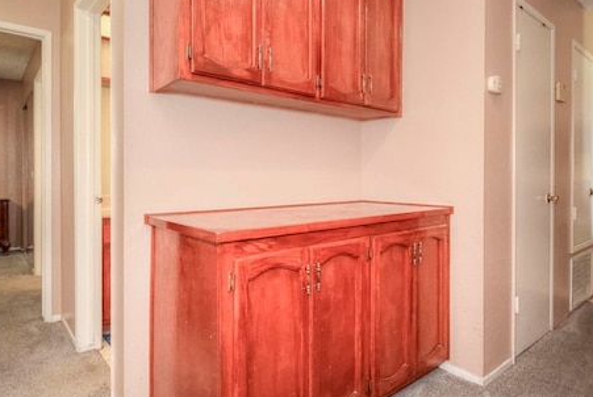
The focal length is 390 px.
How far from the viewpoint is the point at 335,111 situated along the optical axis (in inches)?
86.0

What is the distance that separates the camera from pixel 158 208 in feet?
5.55

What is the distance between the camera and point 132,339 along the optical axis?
1670 millimetres

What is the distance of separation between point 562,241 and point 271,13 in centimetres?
254

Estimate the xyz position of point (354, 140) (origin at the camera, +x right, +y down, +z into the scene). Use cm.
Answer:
(37, -38, 250)

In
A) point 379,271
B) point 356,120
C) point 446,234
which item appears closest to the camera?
point 379,271

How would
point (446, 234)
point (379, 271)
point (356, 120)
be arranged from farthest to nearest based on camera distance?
1. point (356, 120)
2. point (446, 234)
3. point (379, 271)

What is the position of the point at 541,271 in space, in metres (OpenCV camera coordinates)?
(1.57, 0.46, 2.53)

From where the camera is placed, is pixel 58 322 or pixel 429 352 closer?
pixel 429 352

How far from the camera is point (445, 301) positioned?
211cm

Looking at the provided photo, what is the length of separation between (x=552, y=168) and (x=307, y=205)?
172 centimetres

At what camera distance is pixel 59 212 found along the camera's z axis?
110 inches

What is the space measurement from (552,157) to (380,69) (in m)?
1.41

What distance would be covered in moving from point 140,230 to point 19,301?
99.2 inches

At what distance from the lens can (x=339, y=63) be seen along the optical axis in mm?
1910

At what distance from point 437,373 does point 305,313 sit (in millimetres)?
1104

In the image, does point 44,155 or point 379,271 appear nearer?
point 379,271

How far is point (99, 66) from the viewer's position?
7.79 ft

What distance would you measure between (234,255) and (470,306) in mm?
1404

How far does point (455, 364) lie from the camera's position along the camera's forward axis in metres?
2.13

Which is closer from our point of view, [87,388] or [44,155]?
[87,388]

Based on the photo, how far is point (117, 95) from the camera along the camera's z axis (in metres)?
1.63

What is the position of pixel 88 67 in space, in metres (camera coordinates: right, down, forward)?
(-1.23, -0.78, 2.33)
